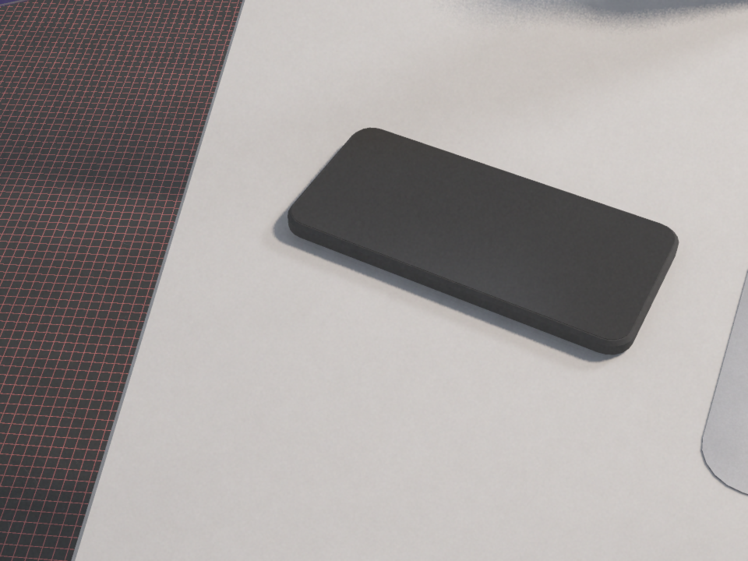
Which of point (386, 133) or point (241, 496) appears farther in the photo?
point (386, 133)

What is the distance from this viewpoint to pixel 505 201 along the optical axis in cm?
46.1

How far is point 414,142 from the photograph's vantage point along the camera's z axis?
488mm

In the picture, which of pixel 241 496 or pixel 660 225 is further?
pixel 660 225

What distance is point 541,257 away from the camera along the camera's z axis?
0.438 metres

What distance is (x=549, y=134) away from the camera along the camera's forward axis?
50.4 cm

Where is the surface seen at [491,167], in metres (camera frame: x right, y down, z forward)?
(0.052, -0.050, 0.476)

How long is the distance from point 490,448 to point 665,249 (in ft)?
0.392

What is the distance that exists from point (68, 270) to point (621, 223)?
94.6cm

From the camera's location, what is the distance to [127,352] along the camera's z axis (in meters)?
1.191

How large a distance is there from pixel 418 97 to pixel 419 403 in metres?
0.183

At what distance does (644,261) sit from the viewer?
0.437m

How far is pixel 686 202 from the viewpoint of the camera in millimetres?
472

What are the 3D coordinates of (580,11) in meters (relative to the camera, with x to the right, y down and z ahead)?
(0.109, -0.143, 0.574)

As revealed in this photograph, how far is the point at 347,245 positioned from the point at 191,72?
1.159 m

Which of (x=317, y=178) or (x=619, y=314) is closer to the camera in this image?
(x=619, y=314)

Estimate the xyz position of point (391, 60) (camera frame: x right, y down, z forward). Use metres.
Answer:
(0.009, -0.111, 0.545)

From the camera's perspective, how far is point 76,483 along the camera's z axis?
3.532 ft

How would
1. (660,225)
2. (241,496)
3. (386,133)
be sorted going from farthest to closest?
(386,133), (660,225), (241,496)

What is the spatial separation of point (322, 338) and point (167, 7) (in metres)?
1.343

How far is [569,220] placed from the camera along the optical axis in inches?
17.83

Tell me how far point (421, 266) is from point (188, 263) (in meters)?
0.097

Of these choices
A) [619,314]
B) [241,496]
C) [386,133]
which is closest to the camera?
[241,496]
